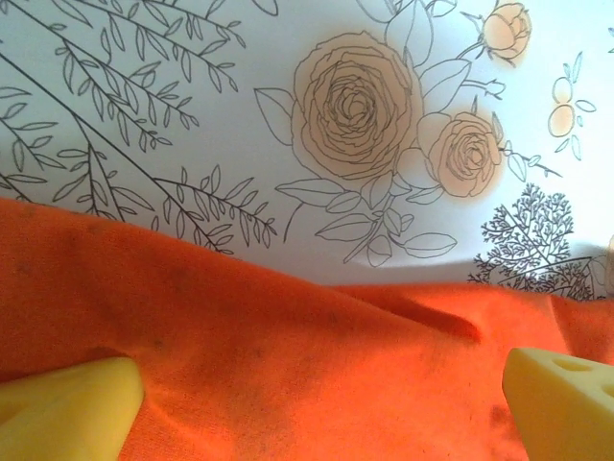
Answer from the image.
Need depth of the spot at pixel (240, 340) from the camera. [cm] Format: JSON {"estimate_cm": 9.7}
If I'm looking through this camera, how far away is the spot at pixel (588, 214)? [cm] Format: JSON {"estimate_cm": 14.5}
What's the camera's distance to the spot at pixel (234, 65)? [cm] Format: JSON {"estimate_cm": 8.9}
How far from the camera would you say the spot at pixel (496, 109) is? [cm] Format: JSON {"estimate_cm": 11.9}
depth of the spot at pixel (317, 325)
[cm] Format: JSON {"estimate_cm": 10.3}
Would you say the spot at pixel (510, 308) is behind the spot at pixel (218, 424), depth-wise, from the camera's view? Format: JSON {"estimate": true}
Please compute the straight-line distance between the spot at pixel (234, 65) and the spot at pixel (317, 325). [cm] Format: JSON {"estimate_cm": 7.0}
